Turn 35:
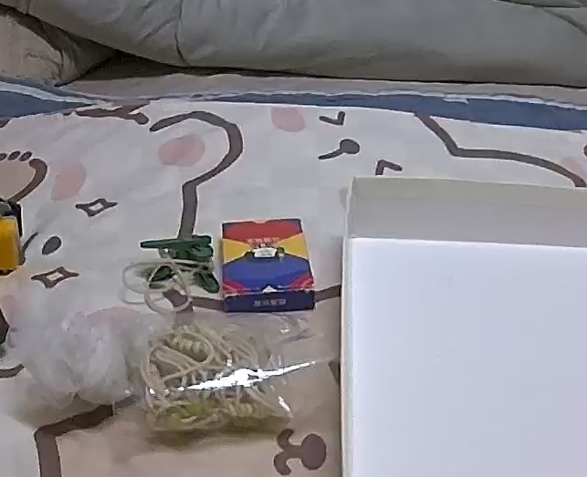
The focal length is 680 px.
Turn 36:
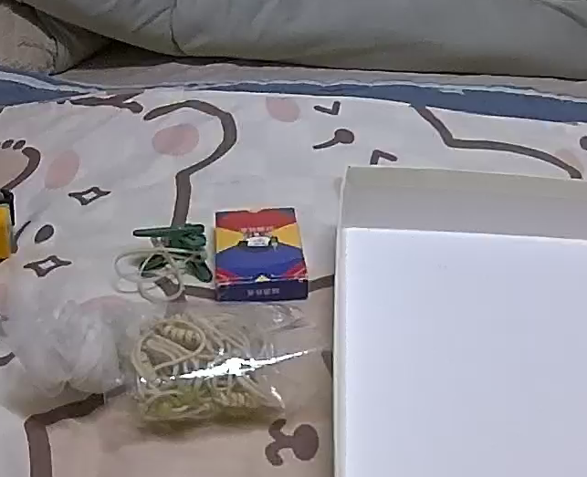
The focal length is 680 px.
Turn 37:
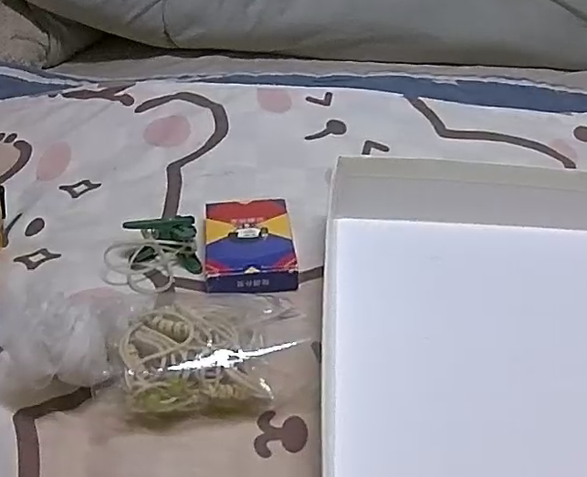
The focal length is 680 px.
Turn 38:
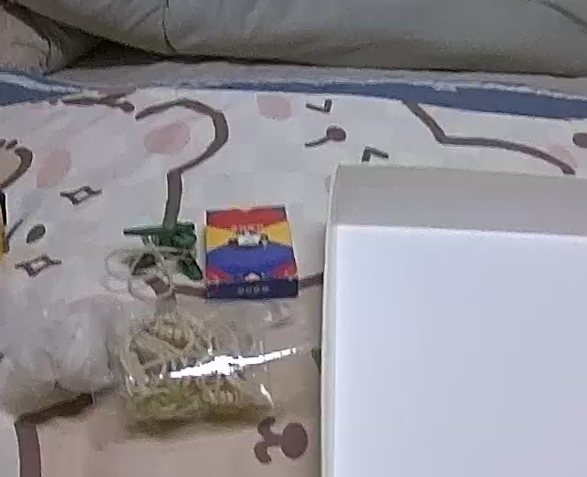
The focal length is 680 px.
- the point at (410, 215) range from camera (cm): 49.5
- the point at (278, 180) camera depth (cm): 55.2
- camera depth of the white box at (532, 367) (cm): 38.1
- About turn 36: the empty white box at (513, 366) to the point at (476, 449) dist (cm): 7.0
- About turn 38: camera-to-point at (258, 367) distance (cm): 37.8
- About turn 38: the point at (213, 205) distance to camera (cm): 52.8
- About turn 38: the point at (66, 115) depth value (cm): 63.5
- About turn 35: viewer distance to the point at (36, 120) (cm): 66.5
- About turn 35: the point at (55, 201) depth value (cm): 56.4
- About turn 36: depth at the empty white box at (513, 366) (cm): 38.4
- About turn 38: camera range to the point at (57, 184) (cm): 56.2
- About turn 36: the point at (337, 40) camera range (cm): 78.0
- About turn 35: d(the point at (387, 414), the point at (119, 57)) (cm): 70.1
